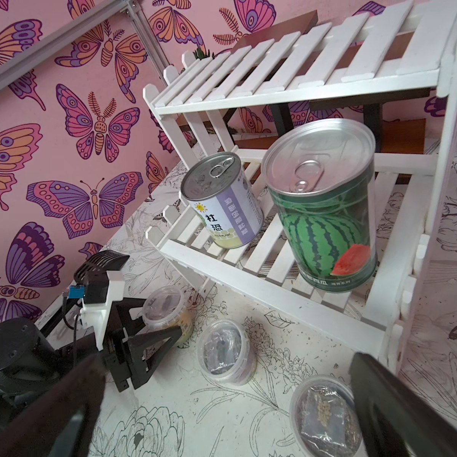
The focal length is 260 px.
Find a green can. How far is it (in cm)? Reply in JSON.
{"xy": [319, 160], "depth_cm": 17.5}
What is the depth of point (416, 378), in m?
0.277
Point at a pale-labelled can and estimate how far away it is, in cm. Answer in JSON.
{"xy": [215, 184], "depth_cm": 27.5}
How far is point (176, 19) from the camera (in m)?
0.659
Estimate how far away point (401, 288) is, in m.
0.203
